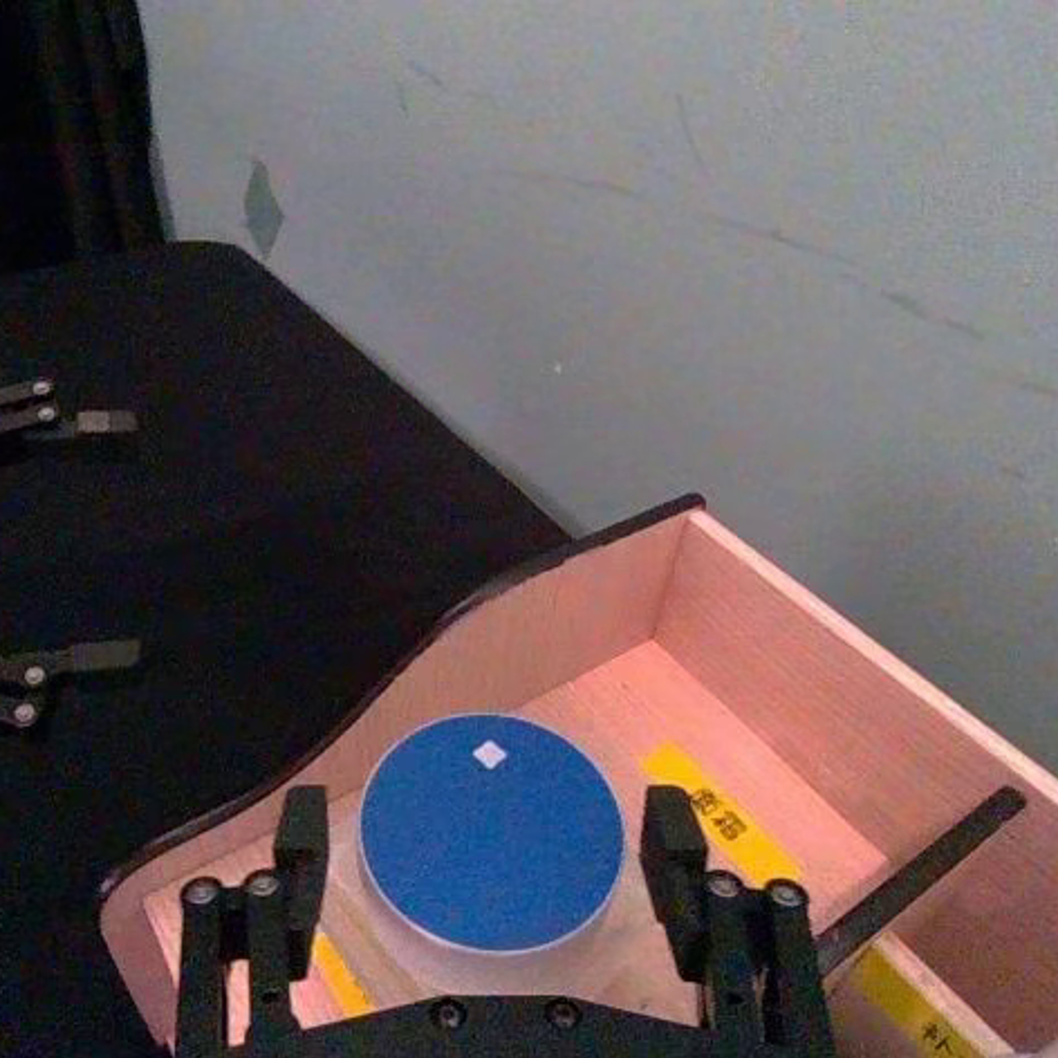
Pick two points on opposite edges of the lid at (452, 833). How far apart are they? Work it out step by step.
Actual span ≈ 4.6 cm
Edges: (359, 833), (624, 833)
Span in the image = 624 − 359 = 265 px
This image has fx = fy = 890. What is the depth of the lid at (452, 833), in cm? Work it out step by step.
Depth = focal length × actual span / span in the image = 890 × 4.6 / 265 = 15.4 cm
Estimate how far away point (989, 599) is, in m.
0.287
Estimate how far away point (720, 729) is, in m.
0.264
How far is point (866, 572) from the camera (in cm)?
32.4
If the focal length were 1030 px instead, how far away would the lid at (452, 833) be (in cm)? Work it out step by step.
Depth = focal length × actual span / span in the image = 1030 × 4.6 / 265 = 17.9 cm
